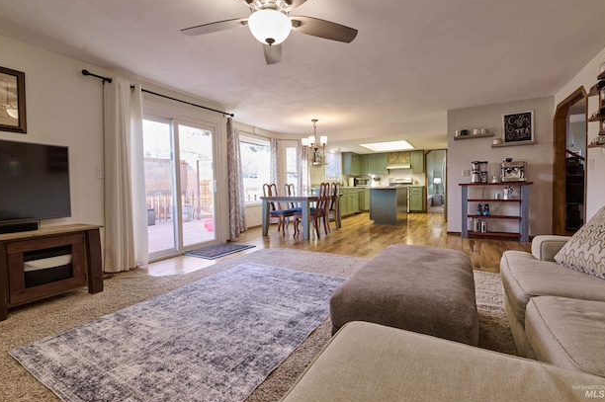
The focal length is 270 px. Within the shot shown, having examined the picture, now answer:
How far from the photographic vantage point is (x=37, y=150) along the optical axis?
2.58 m

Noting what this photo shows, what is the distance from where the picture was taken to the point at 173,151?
4047 millimetres

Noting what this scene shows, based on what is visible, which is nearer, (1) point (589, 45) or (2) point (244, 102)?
(1) point (589, 45)

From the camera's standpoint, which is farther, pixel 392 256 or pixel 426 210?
pixel 426 210

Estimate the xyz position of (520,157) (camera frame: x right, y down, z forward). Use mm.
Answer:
(3771, -755, 4718)

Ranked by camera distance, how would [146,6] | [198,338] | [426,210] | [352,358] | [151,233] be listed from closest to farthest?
1. [352,358]
2. [198,338]
3. [146,6]
4. [151,233]
5. [426,210]

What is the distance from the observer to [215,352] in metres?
1.60

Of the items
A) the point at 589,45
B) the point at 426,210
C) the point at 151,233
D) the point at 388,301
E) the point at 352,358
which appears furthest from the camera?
the point at 426,210

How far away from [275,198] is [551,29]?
13.8 feet

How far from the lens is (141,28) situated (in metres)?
2.38

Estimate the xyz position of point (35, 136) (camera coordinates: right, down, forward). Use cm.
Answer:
(-261, -63, 267)

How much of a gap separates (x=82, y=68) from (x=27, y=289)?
2.33 metres

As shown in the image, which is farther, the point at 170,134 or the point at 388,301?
the point at 170,134

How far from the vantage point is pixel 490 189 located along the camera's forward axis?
5.01 m

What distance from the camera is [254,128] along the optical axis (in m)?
6.40

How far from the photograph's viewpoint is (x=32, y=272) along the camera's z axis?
2301mm

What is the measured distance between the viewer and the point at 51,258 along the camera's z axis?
2415 mm

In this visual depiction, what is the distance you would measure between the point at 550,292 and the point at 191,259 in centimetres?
371

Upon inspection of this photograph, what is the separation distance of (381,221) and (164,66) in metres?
5.51

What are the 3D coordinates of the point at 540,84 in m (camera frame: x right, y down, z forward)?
(3.38, -1.66, 3.87)

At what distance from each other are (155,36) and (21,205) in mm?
1962

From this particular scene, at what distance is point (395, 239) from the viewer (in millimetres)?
4903

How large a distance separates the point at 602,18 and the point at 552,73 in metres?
1.35
